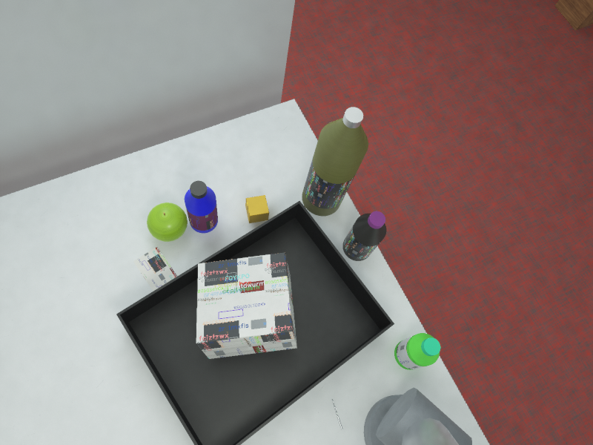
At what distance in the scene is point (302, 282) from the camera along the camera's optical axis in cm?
94.9

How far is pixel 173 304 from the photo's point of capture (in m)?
0.902

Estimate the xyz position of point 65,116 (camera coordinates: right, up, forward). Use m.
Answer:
(-0.465, 0.213, 0.939)

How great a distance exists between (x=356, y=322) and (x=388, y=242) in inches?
35.30

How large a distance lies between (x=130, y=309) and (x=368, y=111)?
1.471m

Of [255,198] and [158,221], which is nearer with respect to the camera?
[158,221]

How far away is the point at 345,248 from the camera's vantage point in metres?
0.969

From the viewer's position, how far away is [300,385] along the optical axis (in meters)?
0.873

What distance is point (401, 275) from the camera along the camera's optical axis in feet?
5.722

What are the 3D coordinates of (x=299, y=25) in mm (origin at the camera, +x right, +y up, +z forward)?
(12, 907, 2149)

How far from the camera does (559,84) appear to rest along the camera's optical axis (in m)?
2.202

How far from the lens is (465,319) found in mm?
1709

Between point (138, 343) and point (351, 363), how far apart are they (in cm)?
39.8

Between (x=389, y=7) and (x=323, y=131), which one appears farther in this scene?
(x=389, y=7)

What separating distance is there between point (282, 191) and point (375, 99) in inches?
46.47

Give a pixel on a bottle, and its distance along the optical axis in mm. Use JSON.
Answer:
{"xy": [335, 163], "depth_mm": 805}

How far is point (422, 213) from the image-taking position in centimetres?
185.5

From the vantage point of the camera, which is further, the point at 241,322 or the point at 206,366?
the point at 206,366
